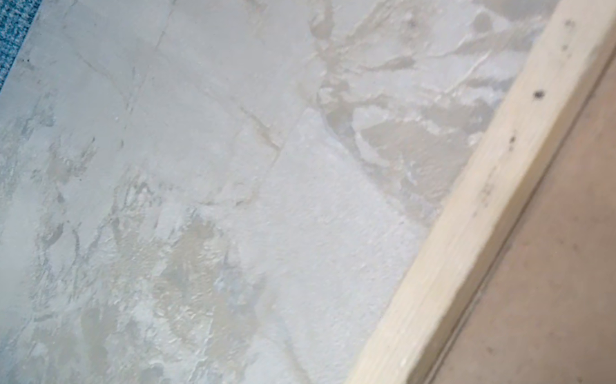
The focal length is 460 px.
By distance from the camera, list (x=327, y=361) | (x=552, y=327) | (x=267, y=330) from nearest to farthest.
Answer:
(x=552, y=327) → (x=327, y=361) → (x=267, y=330)

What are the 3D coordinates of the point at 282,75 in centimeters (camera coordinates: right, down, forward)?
(-0.8, -4.2, 19.6)

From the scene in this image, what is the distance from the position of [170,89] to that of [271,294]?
0.453 ft

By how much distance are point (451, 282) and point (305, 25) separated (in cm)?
13.1

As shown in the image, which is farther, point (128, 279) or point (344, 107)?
point (128, 279)

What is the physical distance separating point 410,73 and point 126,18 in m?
0.240

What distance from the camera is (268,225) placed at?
173 millimetres

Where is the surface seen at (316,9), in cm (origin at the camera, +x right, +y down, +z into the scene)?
(0.5, -6.6, 19.4)

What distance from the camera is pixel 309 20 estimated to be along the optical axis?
0.195 meters

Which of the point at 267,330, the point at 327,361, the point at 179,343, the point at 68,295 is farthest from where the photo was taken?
the point at 68,295

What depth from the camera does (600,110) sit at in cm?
9.0

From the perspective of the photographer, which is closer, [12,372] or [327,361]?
[327,361]

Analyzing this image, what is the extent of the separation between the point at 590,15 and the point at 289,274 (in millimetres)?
111

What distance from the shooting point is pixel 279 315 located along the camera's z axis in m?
0.155

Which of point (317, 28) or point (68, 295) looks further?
point (68, 295)

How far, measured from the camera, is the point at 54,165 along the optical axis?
0.337 meters

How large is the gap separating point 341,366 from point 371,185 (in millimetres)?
51

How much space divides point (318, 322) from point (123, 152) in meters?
0.172

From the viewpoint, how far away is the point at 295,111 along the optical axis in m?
0.183

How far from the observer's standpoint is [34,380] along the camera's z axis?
0.265 meters

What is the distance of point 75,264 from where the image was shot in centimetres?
27.3

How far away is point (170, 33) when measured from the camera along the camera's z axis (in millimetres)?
281

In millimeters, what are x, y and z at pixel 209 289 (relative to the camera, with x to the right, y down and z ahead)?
(-35, 35, 186)
